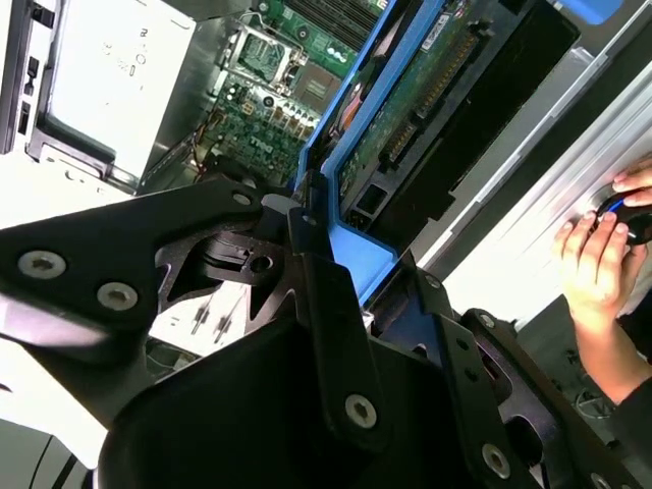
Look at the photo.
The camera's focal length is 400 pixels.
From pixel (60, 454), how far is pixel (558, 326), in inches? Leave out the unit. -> 69.5
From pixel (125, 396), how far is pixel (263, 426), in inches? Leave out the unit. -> 0.9
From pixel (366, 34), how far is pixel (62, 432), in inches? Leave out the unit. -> 15.7
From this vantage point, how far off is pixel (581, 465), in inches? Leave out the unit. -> 3.3
